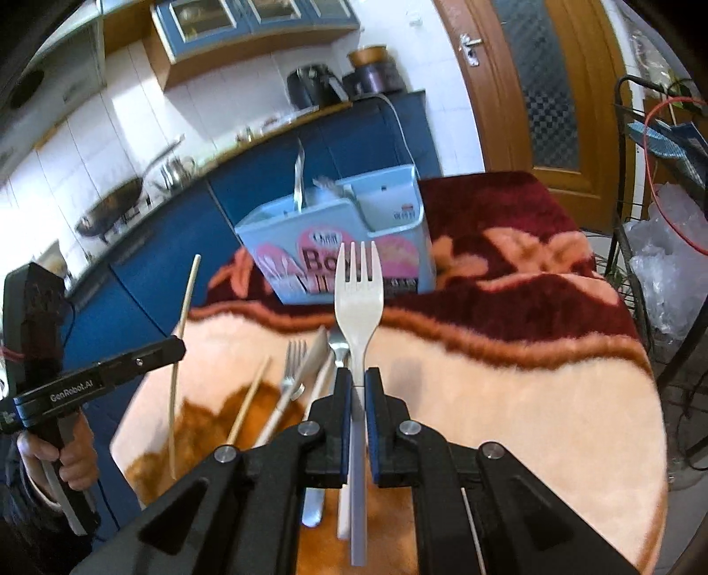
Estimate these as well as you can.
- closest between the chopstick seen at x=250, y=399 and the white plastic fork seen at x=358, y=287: white plastic fork
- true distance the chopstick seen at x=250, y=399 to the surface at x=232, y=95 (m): 1.450
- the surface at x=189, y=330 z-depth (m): 0.362
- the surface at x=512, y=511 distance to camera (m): 0.042
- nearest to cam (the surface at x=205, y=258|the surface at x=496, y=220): surface at x=496, y=220
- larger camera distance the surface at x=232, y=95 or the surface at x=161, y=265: surface at x=232, y=95
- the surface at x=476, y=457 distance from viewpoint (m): 0.066
